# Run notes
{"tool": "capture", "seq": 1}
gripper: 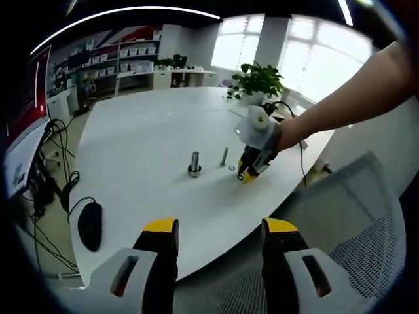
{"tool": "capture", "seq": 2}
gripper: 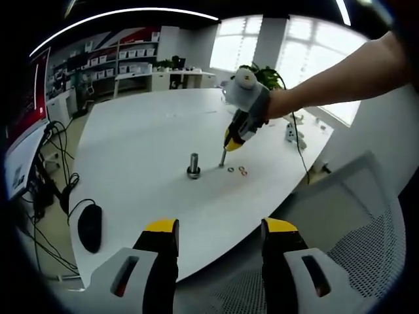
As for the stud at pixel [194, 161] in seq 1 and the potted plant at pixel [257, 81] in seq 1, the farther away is the potted plant.
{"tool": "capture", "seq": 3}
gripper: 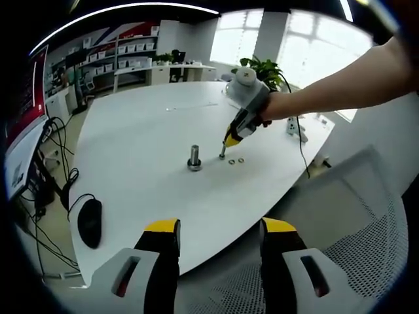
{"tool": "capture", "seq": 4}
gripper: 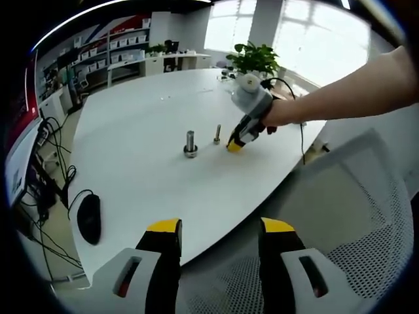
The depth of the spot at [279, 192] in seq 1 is 363 mm.
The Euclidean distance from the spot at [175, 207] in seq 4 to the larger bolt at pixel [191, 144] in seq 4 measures 148 mm.
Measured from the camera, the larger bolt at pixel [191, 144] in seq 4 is 321 mm away.
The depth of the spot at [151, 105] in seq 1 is 688 mm.
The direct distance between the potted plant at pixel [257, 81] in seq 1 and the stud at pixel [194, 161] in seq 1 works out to 876 mm.
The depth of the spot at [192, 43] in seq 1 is 4007 mm.
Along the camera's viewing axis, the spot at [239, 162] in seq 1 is 381 mm out.
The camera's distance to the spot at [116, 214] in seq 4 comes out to 208 mm.
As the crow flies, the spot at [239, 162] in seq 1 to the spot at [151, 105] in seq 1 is 631 mm.
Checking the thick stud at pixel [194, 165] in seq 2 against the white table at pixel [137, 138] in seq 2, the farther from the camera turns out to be the white table.
